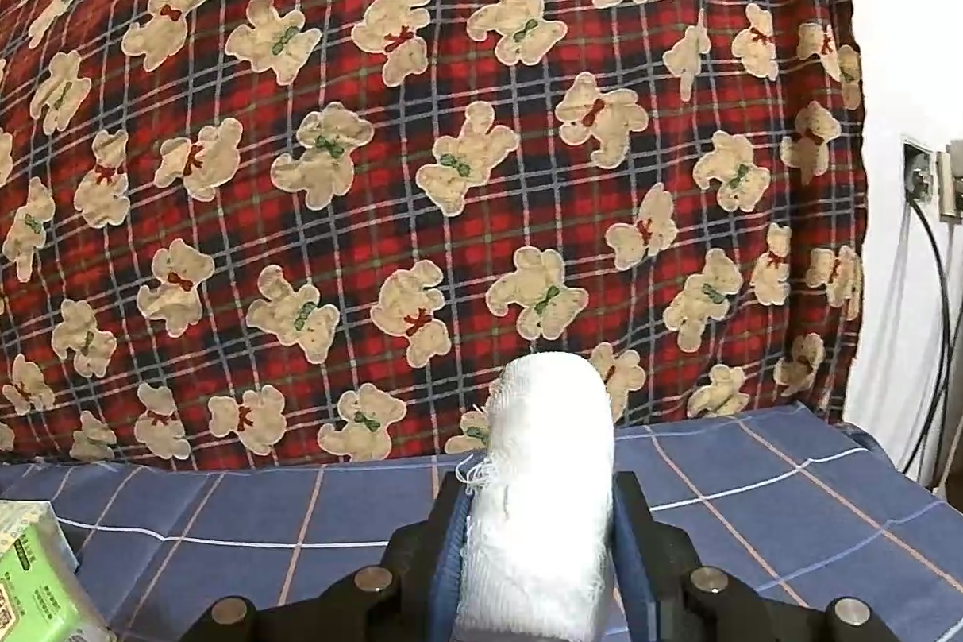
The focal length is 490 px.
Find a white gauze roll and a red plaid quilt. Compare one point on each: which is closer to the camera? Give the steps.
White gauze roll: pixel (537, 567), depth ≈ 9.4 cm
Red plaid quilt: pixel (281, 125), depth ≈ 28.0 cm
Compare the depths: 9.4 < 28.0
Answer: white gauze roll
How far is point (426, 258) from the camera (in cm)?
34.7
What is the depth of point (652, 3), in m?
0.308
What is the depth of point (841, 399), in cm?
45.2
